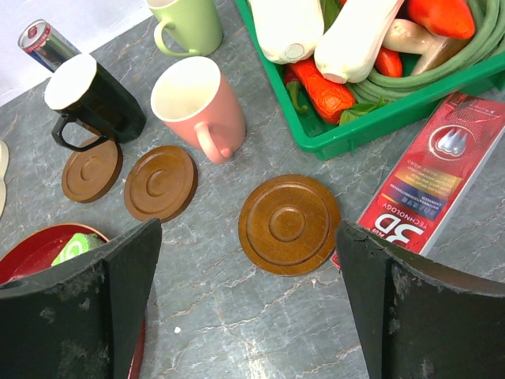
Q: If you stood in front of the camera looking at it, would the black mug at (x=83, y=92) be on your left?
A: no
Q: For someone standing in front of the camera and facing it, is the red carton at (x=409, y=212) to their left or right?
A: left
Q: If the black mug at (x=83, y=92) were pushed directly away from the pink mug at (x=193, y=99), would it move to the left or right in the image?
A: left
